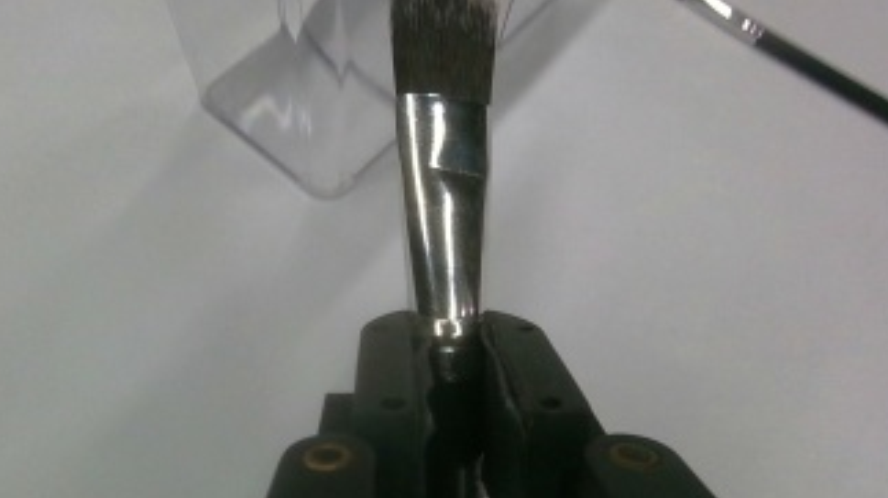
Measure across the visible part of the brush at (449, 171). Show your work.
Real size ~ 1.2 cm
Opposite edges: (402, 171), (487, 171)
Apparent size = 487 - 402 = 85 px
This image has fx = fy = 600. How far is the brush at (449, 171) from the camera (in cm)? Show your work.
Depth = focal length * real size / apparent size = 600 * 1.2 / 85 = 8.5 cm
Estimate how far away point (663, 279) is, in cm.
17.5
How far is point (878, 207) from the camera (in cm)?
18.8
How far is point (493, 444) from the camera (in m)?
0.08
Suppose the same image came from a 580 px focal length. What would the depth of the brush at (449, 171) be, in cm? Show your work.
Depth = focal length * real size / apparent size = 580 * 1.2 / 85 = 8.2 cm
